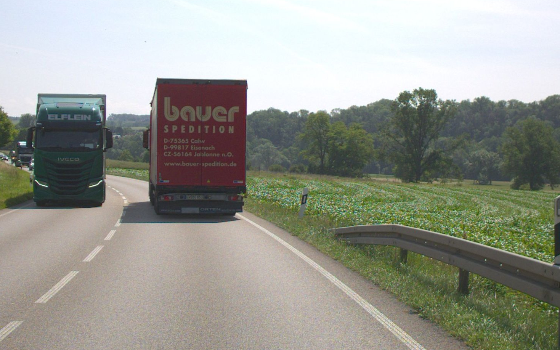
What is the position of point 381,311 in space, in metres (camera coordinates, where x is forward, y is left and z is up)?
(13.59, -1.05, -1.41)

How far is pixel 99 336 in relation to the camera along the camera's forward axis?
11356 millimetres

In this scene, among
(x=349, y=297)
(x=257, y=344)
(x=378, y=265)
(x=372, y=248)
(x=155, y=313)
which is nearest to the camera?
(x=257, y=344)

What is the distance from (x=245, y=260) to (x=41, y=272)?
11.6 ft

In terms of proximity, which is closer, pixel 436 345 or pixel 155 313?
pixel 436 345

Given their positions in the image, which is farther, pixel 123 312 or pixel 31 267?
pixel 31 267

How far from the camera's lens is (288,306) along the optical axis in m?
14.0

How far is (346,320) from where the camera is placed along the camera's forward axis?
12.7 metres

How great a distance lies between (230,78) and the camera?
36.0m

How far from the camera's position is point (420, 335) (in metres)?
11.7

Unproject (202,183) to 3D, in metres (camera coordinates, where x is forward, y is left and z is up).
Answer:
(36.02, 2.14, -0.24)

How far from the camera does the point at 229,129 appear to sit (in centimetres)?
3601

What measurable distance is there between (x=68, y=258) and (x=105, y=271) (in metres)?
2.55

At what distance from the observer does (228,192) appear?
3614 cm

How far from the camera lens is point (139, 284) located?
1640cm

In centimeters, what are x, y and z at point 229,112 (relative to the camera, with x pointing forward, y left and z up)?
(3600, 139, 172)

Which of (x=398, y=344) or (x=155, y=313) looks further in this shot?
(x=155, y=313)

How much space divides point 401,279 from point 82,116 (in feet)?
107

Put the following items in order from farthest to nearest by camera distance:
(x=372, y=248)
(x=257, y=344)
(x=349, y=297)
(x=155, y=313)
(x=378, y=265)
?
1. (x=372, y=248)
2. (x=378, y=265)
3. (x=349, y=297)
4. (x=155, y=313)
5. (x=257, y=344)

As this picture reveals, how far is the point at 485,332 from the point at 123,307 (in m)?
4.30

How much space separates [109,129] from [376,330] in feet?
125

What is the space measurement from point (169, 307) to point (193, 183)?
22228 mm

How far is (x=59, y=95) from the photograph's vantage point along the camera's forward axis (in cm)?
4977
